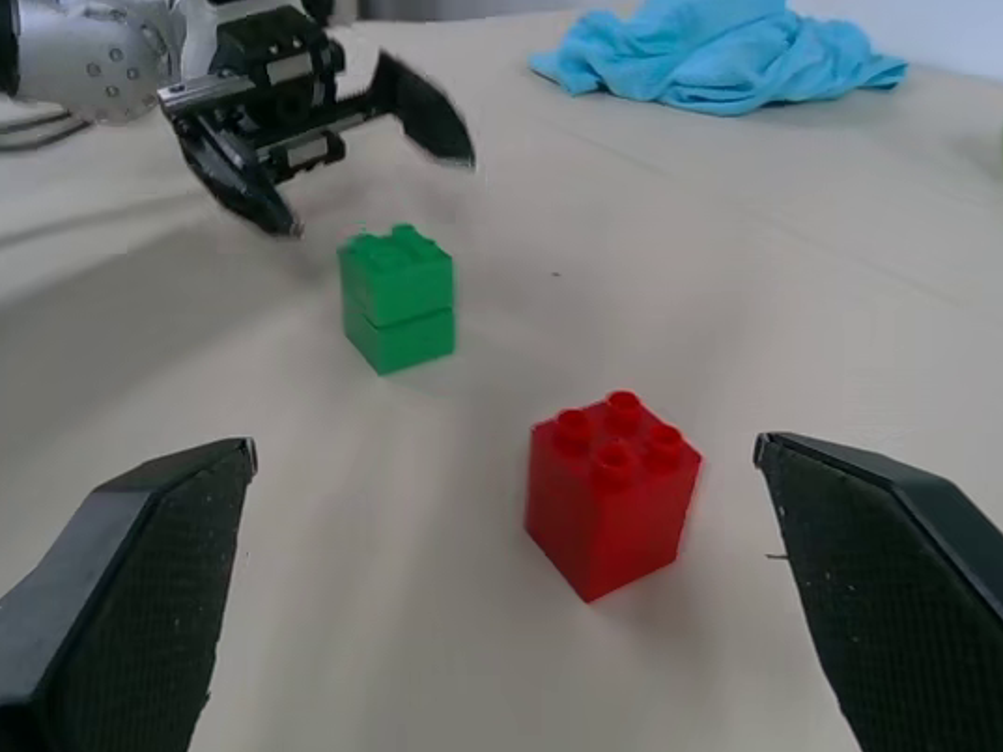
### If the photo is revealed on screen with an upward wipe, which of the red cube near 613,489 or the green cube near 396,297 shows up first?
the red cube

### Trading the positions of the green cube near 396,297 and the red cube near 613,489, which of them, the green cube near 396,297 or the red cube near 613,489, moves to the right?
the green cube

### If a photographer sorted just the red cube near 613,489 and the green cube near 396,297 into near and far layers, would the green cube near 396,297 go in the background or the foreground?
the background

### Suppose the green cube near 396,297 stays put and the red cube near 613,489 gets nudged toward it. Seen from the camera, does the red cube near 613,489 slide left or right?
left

